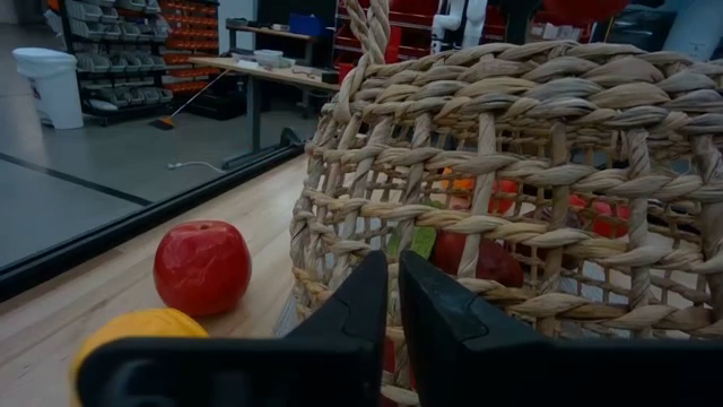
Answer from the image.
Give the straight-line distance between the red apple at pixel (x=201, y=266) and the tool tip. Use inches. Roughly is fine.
9
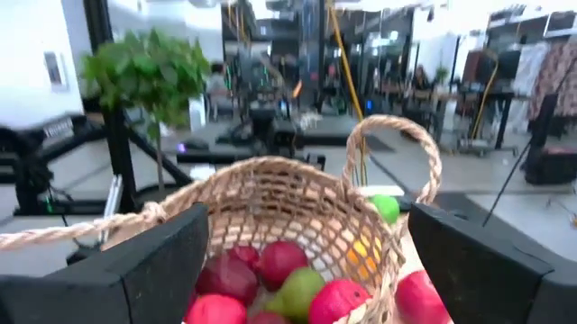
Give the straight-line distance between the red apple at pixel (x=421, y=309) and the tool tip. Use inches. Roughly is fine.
15
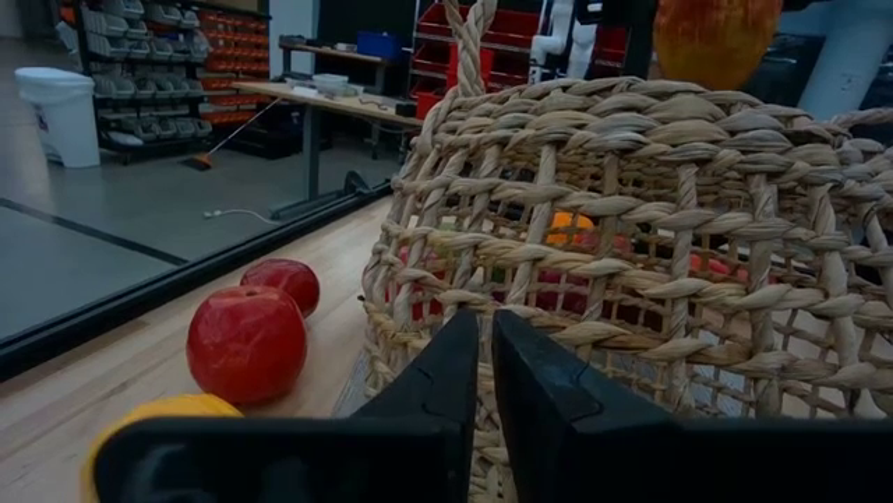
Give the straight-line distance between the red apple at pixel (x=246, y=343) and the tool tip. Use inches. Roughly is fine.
9
